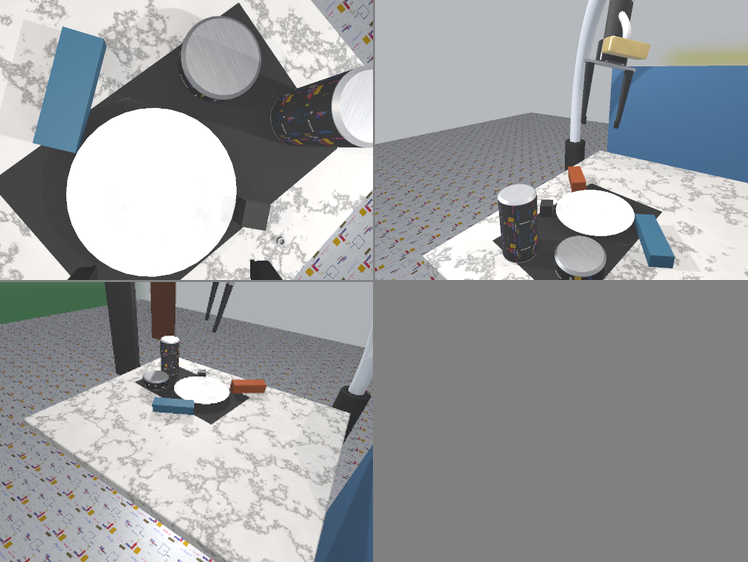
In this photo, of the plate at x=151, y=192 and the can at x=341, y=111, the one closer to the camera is the can.
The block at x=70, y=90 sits 30.3 centimeters from the camera.
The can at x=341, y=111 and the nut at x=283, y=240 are 18.5 centimeters apart.
